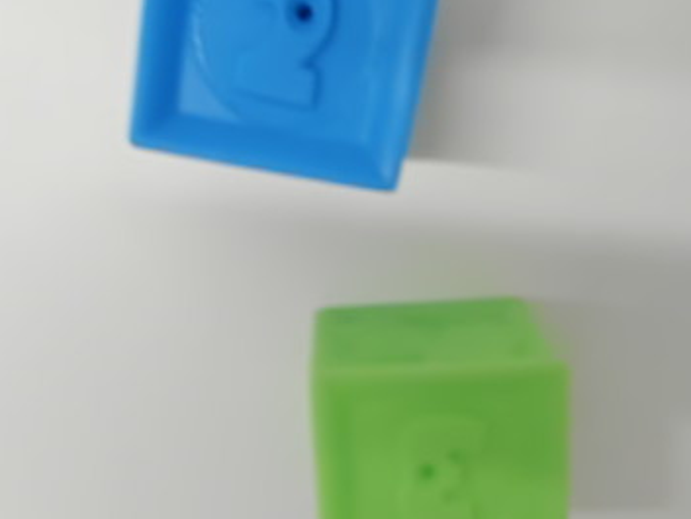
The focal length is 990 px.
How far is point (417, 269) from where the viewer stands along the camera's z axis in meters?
0.254

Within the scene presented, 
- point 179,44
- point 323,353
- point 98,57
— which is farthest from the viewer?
point 98,57

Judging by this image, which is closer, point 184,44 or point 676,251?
point 184,44

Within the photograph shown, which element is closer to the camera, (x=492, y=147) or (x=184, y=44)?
(x=184, y=44)

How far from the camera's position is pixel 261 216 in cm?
25.1

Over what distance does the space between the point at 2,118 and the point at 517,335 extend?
0.135m

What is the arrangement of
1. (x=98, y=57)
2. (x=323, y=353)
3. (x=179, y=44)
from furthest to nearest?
(x=98, y=57), (x=323, y=353), (x=179, y=44)

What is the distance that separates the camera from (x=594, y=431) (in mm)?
262

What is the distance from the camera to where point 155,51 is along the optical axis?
19.3 cm

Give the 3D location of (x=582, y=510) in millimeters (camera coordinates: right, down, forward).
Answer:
(65, 68, 267)

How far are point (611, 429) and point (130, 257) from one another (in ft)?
0.440

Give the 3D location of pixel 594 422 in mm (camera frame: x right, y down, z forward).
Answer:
(66, 43, 262)

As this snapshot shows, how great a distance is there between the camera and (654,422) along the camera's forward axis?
0.859ft

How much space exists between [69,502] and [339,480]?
0.310 ft

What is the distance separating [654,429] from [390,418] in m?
0.092

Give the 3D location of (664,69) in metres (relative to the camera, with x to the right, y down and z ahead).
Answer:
(0.077, -0.045, 0.244)

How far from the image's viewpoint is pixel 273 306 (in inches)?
10.05

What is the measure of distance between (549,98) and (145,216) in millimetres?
104

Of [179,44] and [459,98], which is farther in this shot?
[459,98]

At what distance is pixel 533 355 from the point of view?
210 mm

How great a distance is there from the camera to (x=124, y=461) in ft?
0.864

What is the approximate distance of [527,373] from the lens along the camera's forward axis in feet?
0.670

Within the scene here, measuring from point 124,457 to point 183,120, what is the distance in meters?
0.108
